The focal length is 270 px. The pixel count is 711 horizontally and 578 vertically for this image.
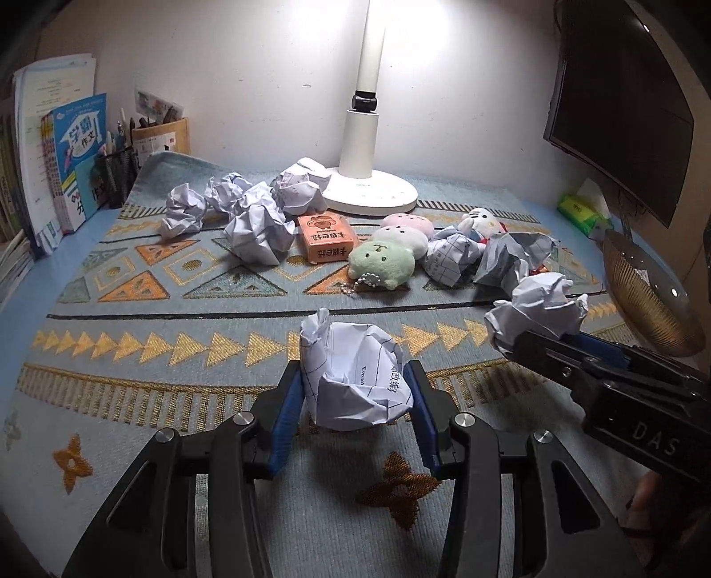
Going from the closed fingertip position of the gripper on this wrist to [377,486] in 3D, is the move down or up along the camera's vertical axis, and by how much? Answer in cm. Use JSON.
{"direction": "down", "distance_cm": 5.8}

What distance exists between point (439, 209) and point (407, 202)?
6.7 cm

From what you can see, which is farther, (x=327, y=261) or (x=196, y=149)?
(x=196, y=149)

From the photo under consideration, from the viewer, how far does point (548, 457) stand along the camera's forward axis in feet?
0.172

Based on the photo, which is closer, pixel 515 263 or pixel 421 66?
pixel 515 263

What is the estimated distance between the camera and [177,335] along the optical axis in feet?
0.525

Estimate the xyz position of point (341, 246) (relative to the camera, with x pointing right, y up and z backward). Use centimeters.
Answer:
(-1.0, 4.3, -23.1)

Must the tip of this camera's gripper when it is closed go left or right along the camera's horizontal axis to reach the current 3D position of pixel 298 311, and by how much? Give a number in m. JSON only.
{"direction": "left", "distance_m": 0.038}

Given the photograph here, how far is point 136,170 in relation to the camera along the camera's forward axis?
28.2cm

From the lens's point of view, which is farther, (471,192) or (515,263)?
(471,192)

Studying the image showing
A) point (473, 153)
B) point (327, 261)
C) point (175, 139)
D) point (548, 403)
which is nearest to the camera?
point (548, 403)

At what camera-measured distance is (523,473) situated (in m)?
0.058

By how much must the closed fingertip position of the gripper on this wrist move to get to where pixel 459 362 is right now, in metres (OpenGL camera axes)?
(0.072, -0.010, -0.040)

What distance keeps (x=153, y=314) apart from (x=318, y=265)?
0.473ft

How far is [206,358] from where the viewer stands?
152 millimetres

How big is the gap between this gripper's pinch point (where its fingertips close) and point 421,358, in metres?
0.061

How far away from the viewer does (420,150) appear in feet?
1.365

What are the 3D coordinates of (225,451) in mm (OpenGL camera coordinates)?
(-35, -42, -60)

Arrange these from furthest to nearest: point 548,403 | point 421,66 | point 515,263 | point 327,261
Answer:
point 421,66 → point 327,261 → point 515,263 → point 548,403

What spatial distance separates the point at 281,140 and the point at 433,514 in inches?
18.63

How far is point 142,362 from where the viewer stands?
139 millimetres

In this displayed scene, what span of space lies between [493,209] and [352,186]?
246 mm

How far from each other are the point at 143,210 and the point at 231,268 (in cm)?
23.0

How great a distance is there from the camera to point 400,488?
10.9 cm

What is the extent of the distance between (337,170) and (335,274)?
0.774ft

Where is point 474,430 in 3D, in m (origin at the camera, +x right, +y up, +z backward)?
(0.037, -0.040, -0.069)

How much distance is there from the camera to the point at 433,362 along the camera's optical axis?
170 mm
